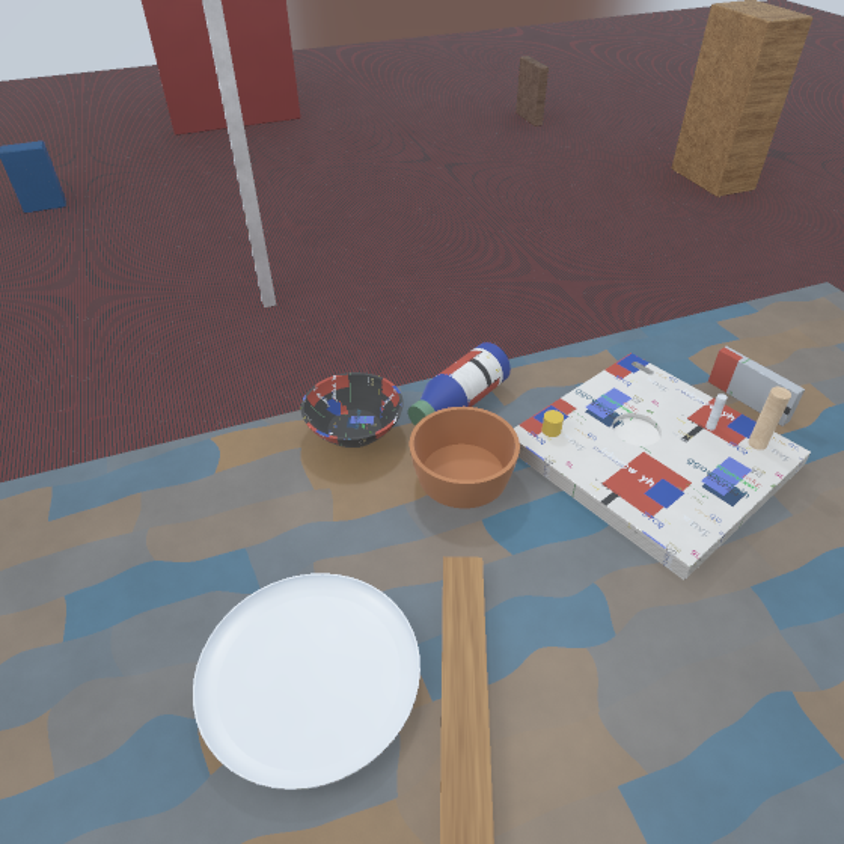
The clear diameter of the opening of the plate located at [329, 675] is 170 mm.
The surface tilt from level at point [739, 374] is 90°.
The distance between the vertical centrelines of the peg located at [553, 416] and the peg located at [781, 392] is 207 mm.
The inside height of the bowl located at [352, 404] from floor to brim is 33 mm.
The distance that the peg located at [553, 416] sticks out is 20 mm.
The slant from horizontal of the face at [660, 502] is 0°.
